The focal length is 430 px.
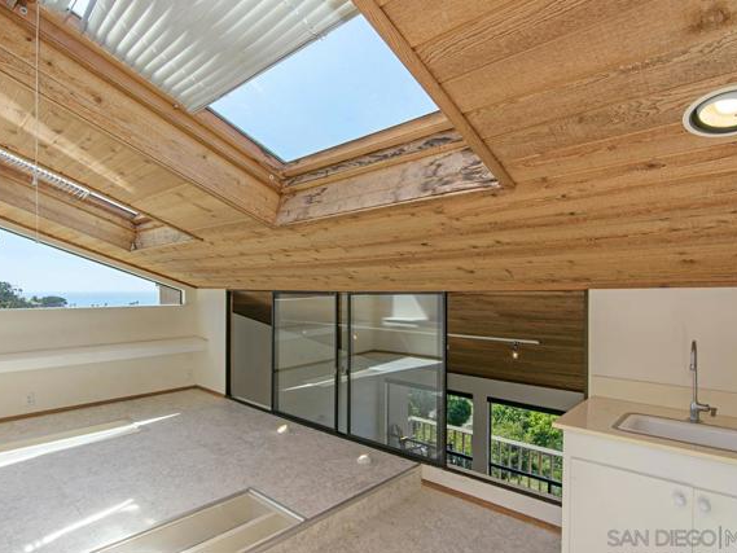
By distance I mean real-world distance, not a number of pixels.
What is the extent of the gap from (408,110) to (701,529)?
7.20ft

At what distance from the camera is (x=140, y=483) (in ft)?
10.5

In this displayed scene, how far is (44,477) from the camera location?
3.30 meters

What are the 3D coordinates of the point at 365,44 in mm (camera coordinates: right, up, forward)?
(-10, 883, 1643)

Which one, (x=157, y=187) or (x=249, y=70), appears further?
(x=157, y=187)

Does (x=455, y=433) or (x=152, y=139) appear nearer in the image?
(x=152, y=139)

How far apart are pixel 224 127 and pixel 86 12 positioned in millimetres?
795

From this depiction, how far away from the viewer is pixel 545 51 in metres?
1.18

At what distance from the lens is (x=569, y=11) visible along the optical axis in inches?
41.7

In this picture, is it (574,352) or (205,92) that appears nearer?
(205,92)

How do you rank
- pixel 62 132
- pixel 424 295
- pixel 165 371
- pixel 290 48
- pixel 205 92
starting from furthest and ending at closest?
pixel 165 371, pixel 424 295, pixel 62 132, pixel 205 92, pixel 290 48

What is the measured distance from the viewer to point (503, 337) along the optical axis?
14.5 ft

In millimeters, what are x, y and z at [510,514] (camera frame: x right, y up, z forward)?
(989, -1656, 3019)

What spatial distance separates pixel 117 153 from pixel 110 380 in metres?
3.97

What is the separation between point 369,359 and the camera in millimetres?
4197

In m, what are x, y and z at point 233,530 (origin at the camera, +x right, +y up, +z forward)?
(-0.86, -1.63, 2.74)

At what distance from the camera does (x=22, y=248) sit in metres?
4.55

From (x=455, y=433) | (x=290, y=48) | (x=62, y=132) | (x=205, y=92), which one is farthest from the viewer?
(x=455, y=433)

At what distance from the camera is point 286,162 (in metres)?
2.59

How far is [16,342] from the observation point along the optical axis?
4716 millimetres

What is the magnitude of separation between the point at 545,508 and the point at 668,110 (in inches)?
104

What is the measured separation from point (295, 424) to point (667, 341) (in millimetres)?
3494

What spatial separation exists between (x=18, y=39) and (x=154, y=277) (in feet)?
14.4
